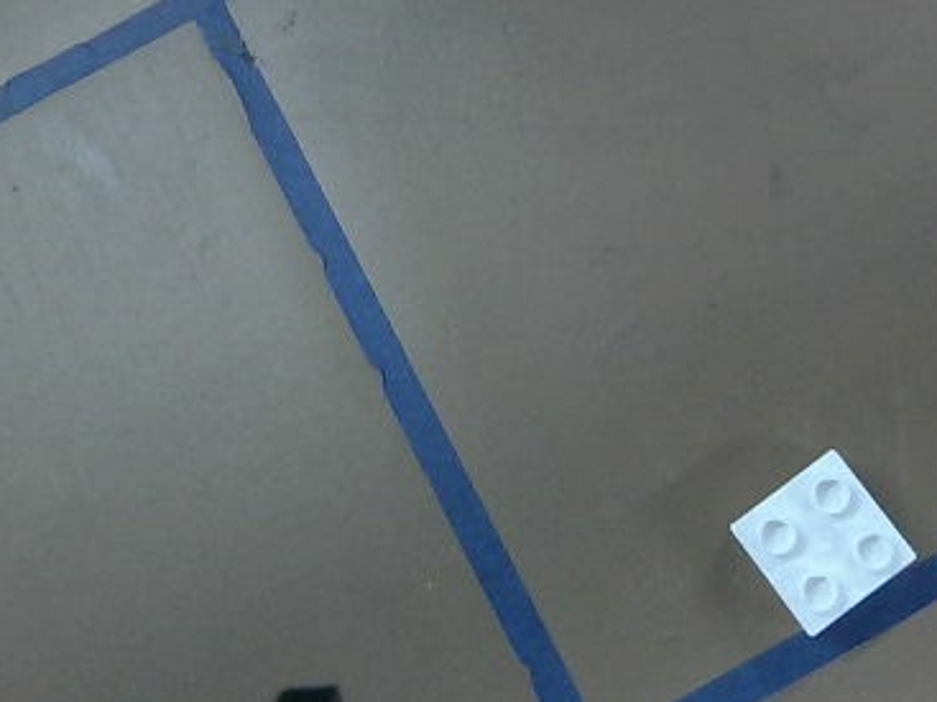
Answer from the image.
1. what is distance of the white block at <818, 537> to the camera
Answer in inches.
Roughly 11.1 in.
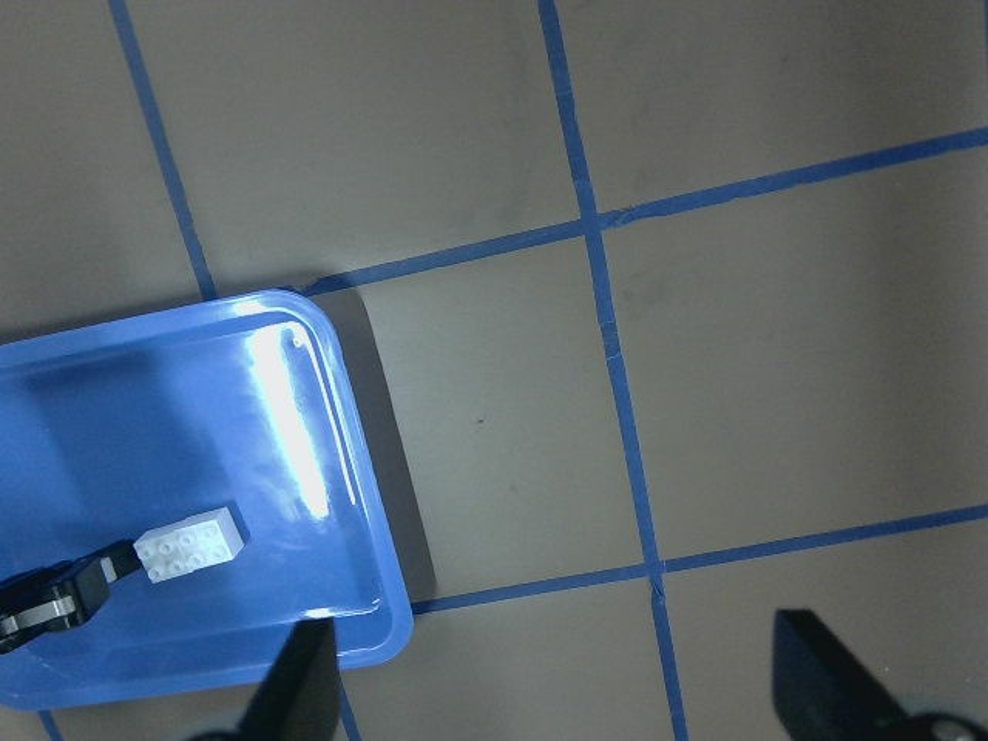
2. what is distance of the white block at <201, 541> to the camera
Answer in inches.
Roughly 19.1 in.
